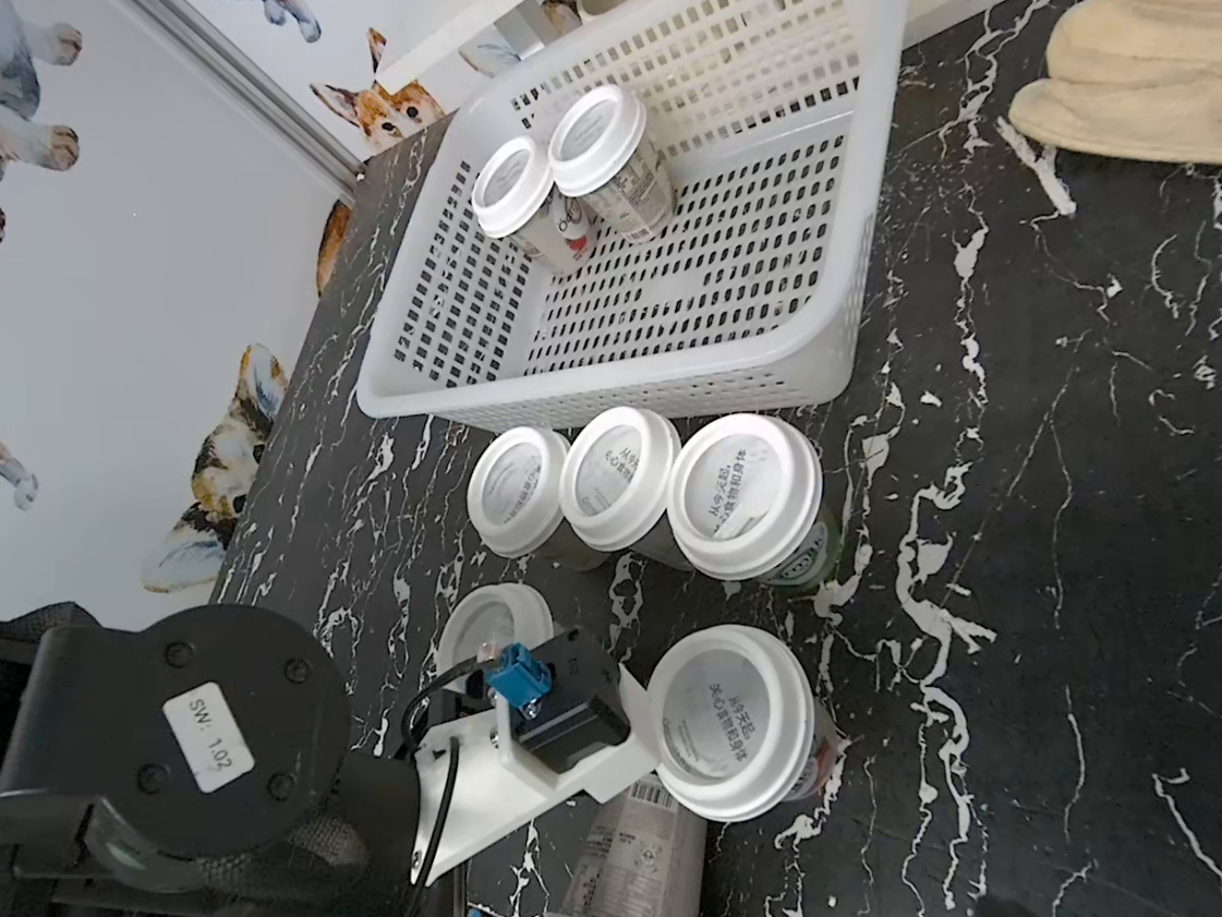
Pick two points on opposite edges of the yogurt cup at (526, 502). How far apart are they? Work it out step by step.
True size ≈ 7.6 cm
Edges: (502, 434), (546, 557)
Size in pixels = √((546 - 502)² + (557 - 434)²) = 131 px
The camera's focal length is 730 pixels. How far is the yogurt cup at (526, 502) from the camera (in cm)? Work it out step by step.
Depth = focal length × true size / size in pixels = 730 × 7.6 / 131 = 42.4 cm
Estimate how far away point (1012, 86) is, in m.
0.401
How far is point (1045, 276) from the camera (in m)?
0.354
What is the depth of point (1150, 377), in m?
0.313
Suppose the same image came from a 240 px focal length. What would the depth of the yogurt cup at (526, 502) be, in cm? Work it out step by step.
Depth = focal length × true size / size in pixels = 240 × 7.6 / 131 = 13.9 cm
